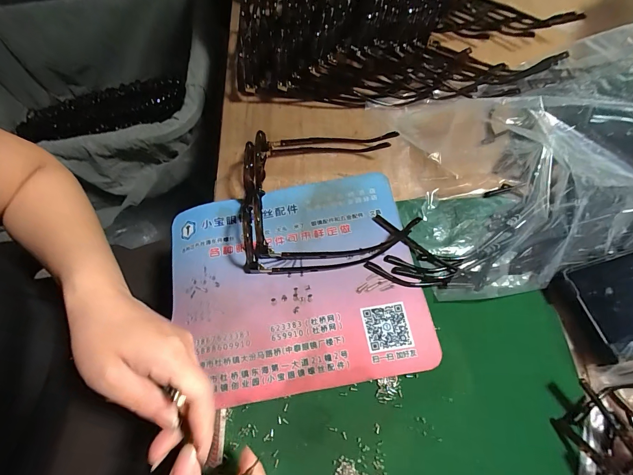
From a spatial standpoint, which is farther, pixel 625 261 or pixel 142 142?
pixel 142 142

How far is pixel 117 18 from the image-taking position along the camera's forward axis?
30.93 inches

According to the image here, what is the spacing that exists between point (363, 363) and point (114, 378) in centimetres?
17.7

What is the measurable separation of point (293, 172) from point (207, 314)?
0.174 metres

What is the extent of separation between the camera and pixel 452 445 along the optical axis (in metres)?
0.242

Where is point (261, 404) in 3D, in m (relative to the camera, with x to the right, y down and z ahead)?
(-0.045, 0.137, 0.261)

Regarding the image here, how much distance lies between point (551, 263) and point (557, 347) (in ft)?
0.230

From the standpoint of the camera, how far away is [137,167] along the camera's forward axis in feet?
2.033

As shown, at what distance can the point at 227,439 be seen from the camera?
0.252 m

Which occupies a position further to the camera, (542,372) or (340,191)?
(340,191)

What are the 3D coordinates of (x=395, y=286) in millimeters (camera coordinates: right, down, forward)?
(73, 45, 294)

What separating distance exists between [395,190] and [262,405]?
0.798ft

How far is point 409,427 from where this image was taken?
24.9 cm

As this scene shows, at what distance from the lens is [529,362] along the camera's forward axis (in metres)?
0.265

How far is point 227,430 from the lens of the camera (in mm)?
254

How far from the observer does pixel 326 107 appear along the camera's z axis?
1.290ft

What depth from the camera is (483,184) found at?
33.2 cm

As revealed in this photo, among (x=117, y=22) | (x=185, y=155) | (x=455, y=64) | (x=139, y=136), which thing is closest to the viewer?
(x=455, y=64)

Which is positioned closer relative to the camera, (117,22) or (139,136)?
(139,136)

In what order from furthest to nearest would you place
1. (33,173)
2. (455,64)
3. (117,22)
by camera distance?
(117,22) → (455,64) → (33,173)

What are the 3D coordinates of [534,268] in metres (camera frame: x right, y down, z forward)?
(0.195, 0.028, 0.285)

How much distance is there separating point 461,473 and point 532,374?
9.7 centimetres

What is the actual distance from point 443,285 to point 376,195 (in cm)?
11.1
